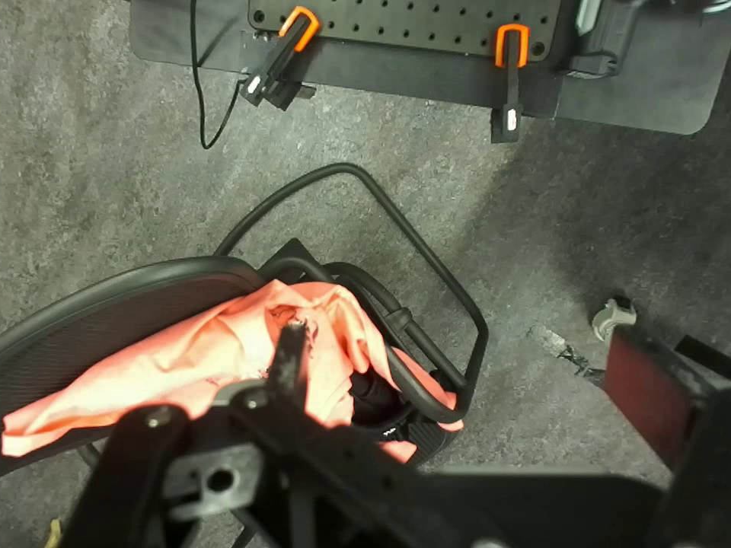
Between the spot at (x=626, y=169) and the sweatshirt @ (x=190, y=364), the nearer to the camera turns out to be the sweatshirt @ (x=190, y=364).
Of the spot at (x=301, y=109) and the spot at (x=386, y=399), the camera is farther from the spot at (x=301, y=109).
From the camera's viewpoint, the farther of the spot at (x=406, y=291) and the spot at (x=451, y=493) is the spot at (x=406, y=291).
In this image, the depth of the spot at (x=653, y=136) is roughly 1321mm.
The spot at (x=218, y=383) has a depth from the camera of 691mm.
